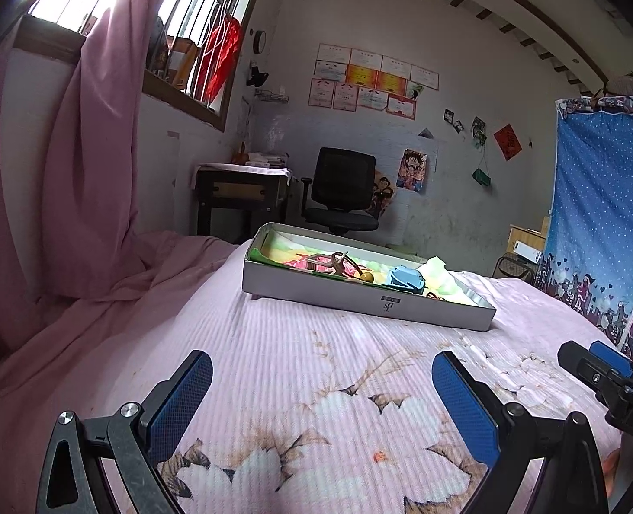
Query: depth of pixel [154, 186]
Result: 75.0 cm
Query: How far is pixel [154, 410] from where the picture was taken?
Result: 6.2 cm
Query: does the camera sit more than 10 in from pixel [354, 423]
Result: No
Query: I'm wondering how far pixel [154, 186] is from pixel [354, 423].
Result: 90.3 cm
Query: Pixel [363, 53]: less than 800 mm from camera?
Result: No
